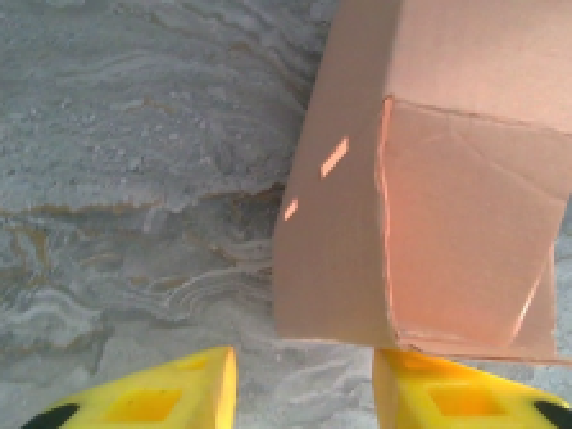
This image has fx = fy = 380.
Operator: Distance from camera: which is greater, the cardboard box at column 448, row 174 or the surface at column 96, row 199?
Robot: surface at column 96, row 199
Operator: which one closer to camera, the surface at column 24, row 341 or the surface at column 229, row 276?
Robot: surface at column 24, row 341
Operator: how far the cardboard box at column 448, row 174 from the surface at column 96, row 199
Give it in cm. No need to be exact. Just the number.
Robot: 14
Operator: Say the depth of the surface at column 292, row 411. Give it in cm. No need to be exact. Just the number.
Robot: 16
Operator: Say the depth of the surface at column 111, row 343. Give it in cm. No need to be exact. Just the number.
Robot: 15
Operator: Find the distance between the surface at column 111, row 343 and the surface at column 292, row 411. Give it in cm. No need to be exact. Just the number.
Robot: 8
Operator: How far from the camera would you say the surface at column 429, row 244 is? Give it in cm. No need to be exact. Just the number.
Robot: 7
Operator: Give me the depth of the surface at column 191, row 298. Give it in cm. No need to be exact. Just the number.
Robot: 16
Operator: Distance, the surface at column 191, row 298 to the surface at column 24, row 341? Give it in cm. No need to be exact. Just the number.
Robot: 6
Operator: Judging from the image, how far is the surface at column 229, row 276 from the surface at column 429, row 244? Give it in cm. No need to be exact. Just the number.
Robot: 11
